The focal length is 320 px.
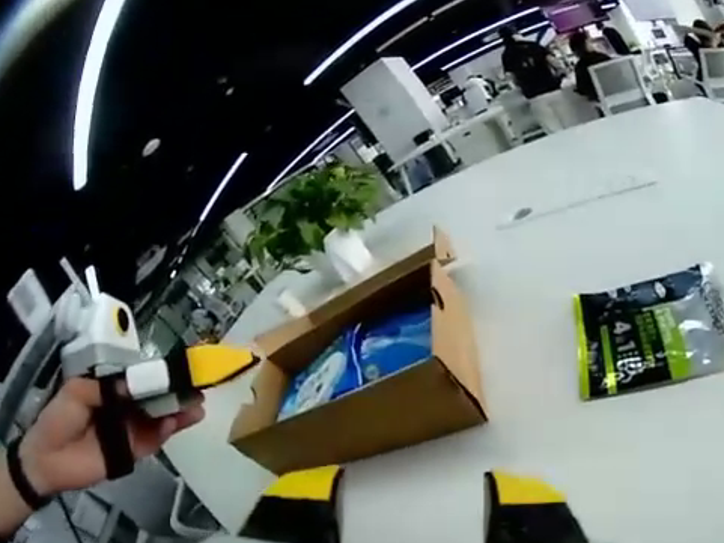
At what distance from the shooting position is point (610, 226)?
311 mm

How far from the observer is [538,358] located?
0.241 metres

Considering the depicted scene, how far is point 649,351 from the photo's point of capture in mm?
160

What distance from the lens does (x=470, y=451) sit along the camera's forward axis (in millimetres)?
211

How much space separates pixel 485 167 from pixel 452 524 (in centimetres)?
99.1

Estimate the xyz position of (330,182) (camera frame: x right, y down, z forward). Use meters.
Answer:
(-0.077, -0.207, 0.719)

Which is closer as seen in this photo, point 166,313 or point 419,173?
point 419,173

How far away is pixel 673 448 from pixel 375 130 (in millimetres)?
5991

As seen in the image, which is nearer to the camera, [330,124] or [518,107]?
[518,107]

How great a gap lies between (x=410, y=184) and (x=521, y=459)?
4.391m

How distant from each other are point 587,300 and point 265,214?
2.065 ft

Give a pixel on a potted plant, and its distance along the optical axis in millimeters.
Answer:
(316, 215), 724 millimeters

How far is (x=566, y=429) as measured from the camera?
16.9cm

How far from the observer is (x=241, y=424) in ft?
1.140

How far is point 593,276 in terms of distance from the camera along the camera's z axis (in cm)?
27.0

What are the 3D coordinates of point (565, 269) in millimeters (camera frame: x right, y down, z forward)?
(229, -9, 310)

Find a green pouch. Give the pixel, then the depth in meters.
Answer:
[655, 336], 0.164 meters

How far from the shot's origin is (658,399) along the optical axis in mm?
130

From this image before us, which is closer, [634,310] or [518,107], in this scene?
[634,310]
